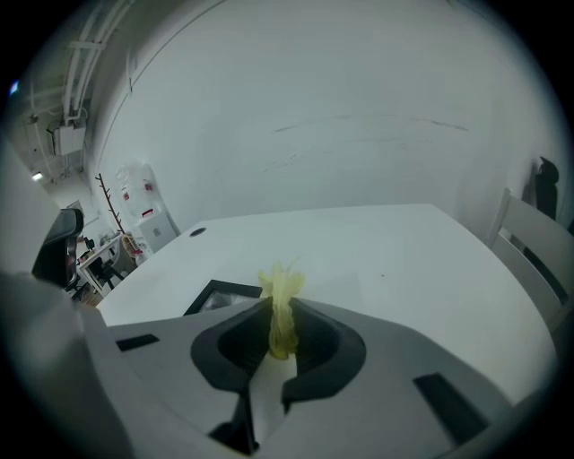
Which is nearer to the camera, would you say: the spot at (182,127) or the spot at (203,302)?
the spot at (203,302)
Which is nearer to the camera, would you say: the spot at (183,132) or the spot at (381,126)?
the spot at (381,126)
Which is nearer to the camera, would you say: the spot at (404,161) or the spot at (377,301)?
the spot at (377,301)
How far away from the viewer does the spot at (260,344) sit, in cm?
7.8 centimetres
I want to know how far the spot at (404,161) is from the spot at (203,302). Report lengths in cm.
80.0 centimetres
